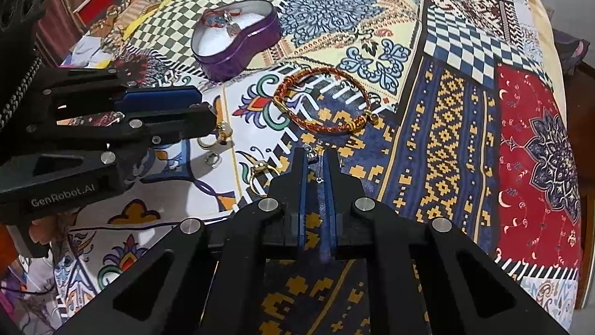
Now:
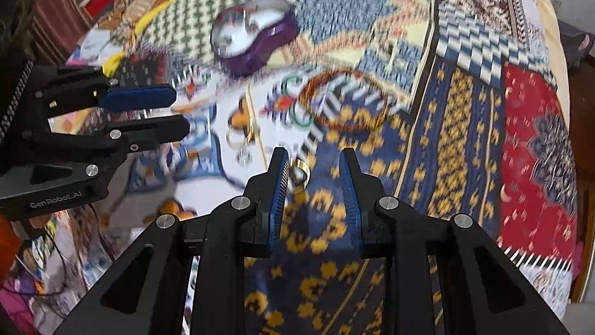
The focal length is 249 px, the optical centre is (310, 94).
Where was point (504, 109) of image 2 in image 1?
[498, 111]
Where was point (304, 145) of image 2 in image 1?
[278, 147]
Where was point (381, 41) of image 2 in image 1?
[364, 41]
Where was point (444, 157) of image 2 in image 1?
[434, 162]
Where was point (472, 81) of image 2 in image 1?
[463, 83]
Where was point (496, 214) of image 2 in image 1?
[494, 222]
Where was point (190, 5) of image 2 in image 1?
[176, 10]
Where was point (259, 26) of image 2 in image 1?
[240, 29]
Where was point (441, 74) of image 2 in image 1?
[430, 74]
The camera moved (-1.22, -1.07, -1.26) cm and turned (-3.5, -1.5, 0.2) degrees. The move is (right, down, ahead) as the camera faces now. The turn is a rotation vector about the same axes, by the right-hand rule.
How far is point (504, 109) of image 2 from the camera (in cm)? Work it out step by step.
Same point in image 1: (498, 111)
Lens distortion: too large to triangulate
Estimated depth ≈ 18.3 cm
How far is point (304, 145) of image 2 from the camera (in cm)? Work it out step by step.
Same point in image 1: (278, 147)
Lens distortion: small
Without the rotation = (278, 147) rotated by (3.5, 1.5, -0.2) degrees = (285, 131)
Disparity in x = 285 - 304 = -19 px
Pixels from centre = 285 - 310 = -25 px
Depth = (focal length × move right - pixels from centre × move ahead) / disparity = (249 × (-1.22) - (-25) × (-1.26)) / (-19) = (-303.78 - 31.5) / (-19) = -335.28 / (-19) = 17.6 cm
